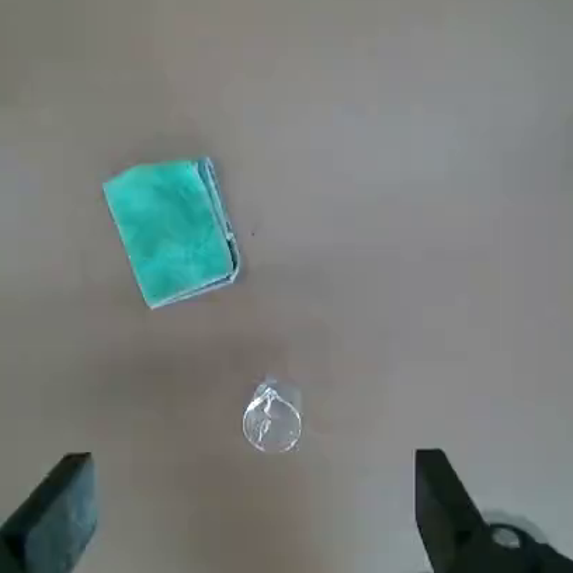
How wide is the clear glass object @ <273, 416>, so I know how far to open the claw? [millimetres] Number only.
64
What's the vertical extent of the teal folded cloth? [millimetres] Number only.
26
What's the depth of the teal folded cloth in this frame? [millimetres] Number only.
583
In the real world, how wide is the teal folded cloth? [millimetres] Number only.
113
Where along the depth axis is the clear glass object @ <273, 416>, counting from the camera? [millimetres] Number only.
619
